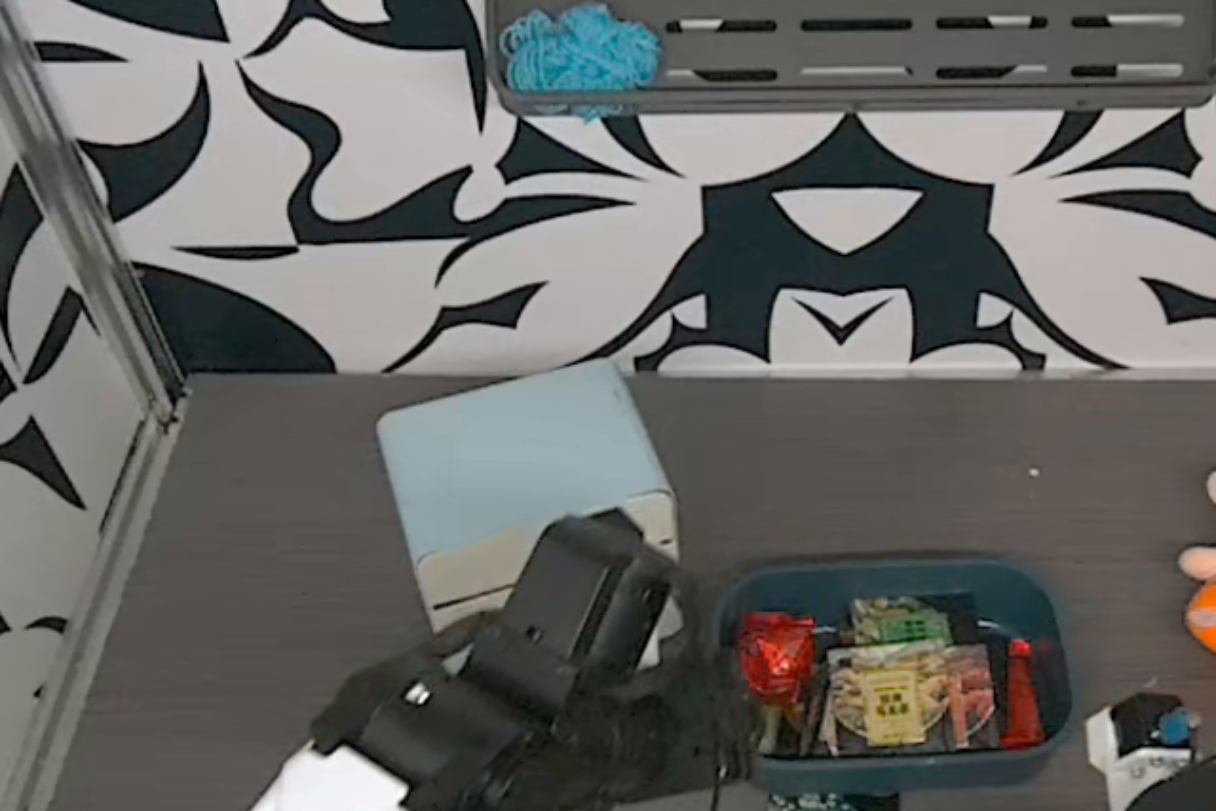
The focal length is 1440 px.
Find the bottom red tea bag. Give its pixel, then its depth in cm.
(1021, 730), 98.8 cm
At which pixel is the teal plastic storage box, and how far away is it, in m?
(842, 669), 0.975 m
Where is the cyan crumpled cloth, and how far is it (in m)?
(578, 57), 0.921 m
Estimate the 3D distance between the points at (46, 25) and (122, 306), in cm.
23.7
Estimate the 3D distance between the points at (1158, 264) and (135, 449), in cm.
88.2
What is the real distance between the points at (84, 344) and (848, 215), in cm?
63.9
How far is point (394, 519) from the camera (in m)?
0.939
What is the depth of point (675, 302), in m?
1.210
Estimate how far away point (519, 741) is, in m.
0.558
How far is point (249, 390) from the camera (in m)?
1.246
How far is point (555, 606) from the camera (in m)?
0.596
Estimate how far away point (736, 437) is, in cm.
124.2
